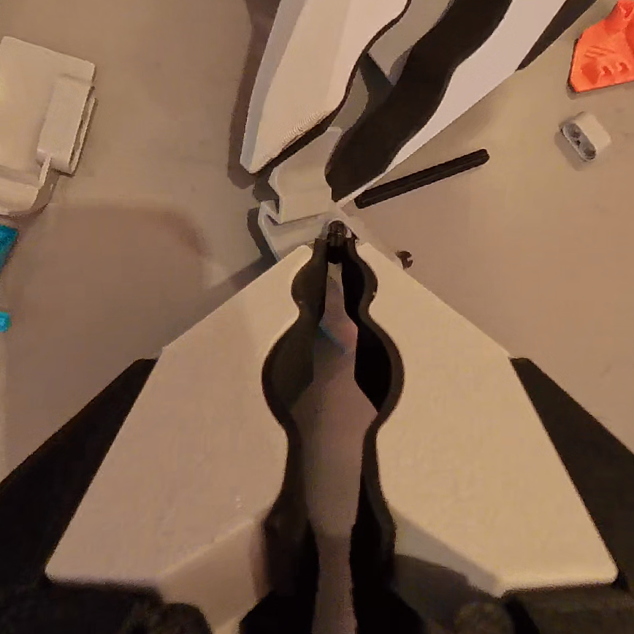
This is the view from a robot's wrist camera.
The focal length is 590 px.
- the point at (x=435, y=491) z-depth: 7.3 cm
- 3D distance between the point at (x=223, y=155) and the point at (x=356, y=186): 3.9 cm
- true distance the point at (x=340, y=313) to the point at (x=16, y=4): 12.3 cm
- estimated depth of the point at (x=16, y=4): 16.2 cm
